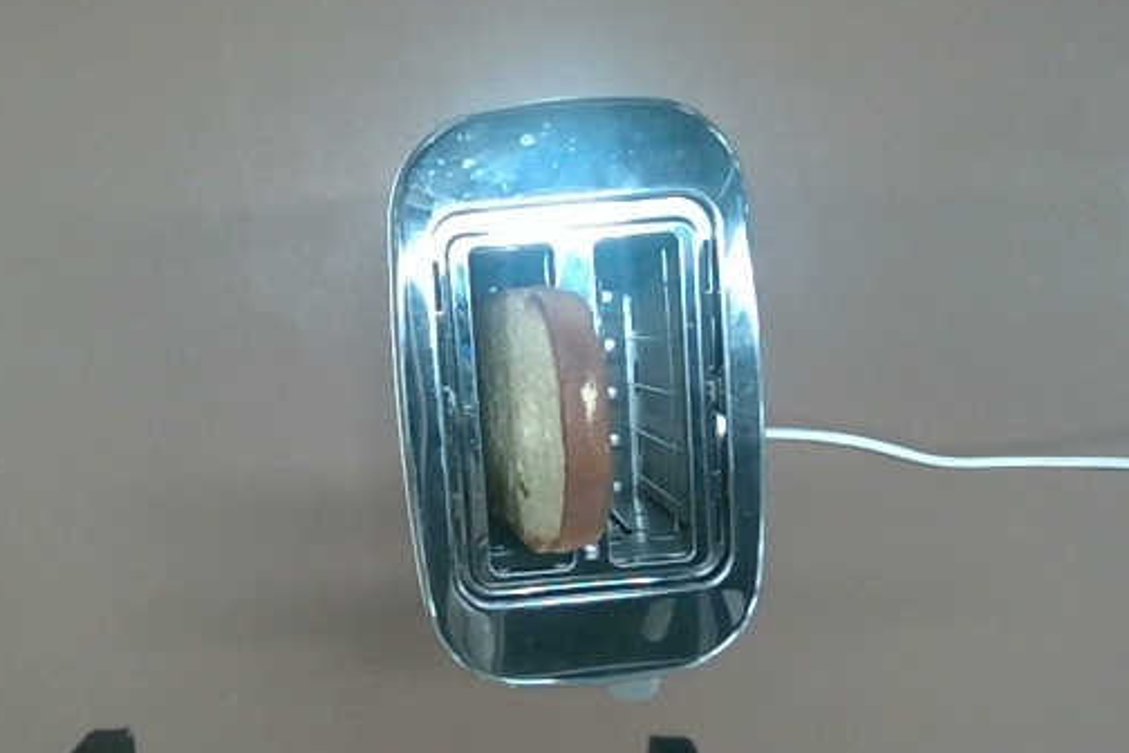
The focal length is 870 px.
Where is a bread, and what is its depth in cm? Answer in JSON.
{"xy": [543, 415], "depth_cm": 33.2}
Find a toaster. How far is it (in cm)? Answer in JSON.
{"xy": [596, 630], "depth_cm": 37.5}
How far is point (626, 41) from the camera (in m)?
0.521
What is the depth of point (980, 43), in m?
0.522
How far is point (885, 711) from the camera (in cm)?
57.6
